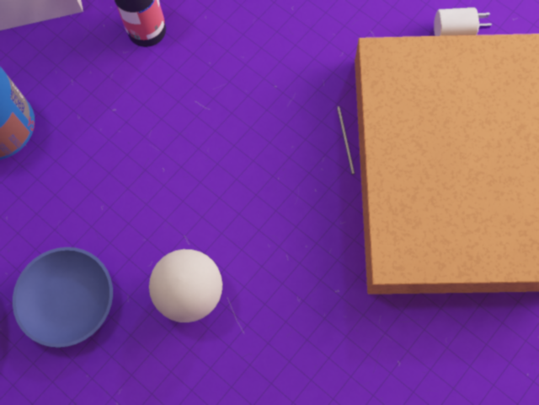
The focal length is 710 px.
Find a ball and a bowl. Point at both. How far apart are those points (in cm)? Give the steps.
Ball: pixel (185, 285), depth ≈ 61.9 cm
Bowl: pixel (62, 297), depth ≈ 68.2 cm
Gap across the image ≈ 12.7 cm
Depth gap = 68.2 − 61.9 = 6.3 cm
Total distance = √(gap across the image² + depth gap²) = √(12.7² + 6.3²) = 14.2 cm
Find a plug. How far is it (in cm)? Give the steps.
Position in the image: (458, 22)
Edge pixels: (462, 9), (463, 35)
Span in pixels = √((463 − 462)² + (35 − 9)²) = 26 px
Real span ≈ 2.7 cm
Depth = focal length × real span ÷ span in pixels = 710 × 2.7 ÷ 26 = 73.7 cm
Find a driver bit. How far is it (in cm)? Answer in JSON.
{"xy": [345, 140], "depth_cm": 72.6}
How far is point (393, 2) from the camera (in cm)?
77.9
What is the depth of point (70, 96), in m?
0.753
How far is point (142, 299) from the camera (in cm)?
68.3
